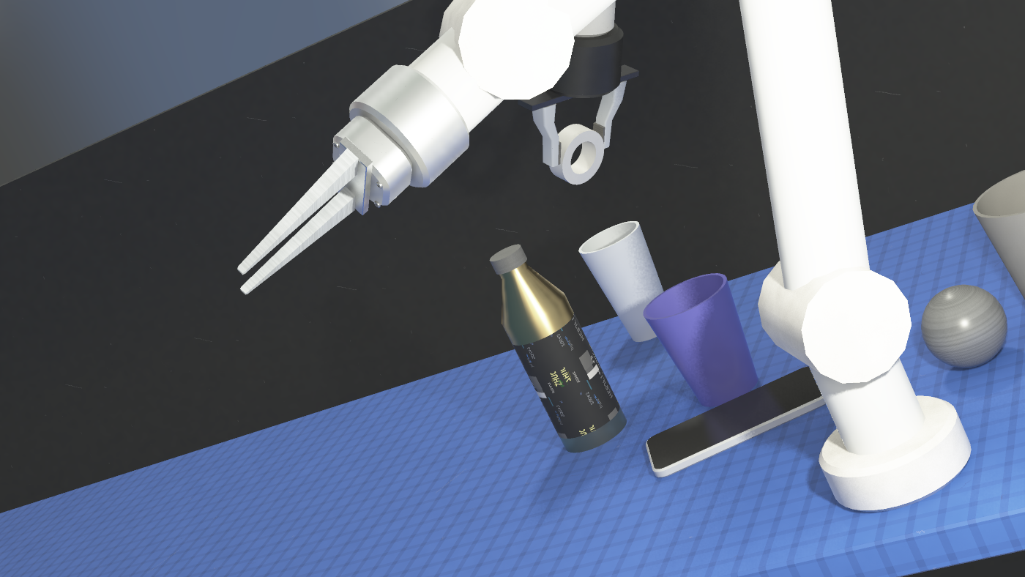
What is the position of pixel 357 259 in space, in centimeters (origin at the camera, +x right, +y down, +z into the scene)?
(-20.9, -3.9, 215.8)

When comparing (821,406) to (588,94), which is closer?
(821,406)

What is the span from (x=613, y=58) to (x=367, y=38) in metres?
0.67

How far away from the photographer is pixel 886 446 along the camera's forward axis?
1.08m

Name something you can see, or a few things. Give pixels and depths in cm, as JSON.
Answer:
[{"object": "bottle", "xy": [556, 355], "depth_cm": 138.3}]

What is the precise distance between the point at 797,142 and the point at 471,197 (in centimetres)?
106.2

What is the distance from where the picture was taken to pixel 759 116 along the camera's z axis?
3.424ft

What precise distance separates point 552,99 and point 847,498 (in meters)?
0.49

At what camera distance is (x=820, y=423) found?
1.25 m

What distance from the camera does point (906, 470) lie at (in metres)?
1.06

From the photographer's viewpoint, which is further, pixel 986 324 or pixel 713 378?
pixel 713 378

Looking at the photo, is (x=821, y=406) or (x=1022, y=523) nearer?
(x=1022, y=523)

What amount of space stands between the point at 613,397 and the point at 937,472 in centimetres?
40.4

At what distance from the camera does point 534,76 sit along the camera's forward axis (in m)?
1.04

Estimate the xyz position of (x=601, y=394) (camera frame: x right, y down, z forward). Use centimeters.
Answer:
(7.8, 9.3, 140.4)

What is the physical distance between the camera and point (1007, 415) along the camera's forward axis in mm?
1121

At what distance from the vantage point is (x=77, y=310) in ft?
7.72

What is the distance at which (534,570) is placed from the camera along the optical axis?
124.2 centimetres
